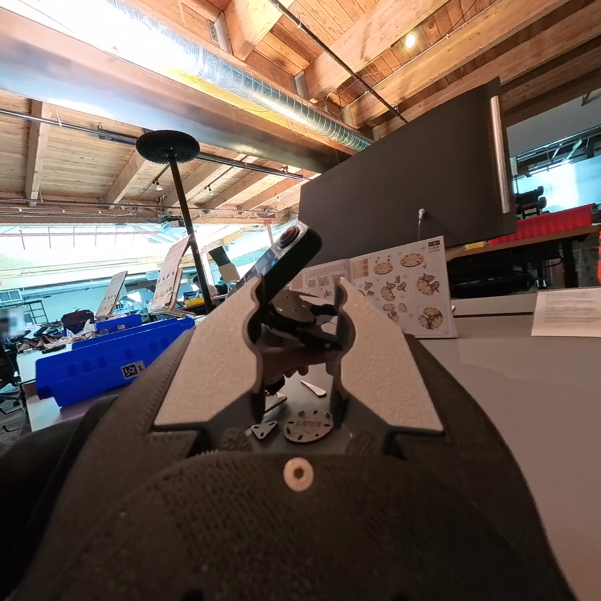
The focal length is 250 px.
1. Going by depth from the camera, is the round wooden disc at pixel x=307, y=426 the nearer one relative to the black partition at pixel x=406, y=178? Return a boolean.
True
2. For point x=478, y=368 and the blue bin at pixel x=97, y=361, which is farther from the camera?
The blue bin at pixel x=97, y=361.
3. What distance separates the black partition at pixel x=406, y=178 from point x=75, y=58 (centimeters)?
281 cm.
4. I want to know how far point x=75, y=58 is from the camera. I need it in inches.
74 in.
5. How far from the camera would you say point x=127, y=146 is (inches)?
155 in.
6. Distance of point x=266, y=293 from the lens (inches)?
9 in.
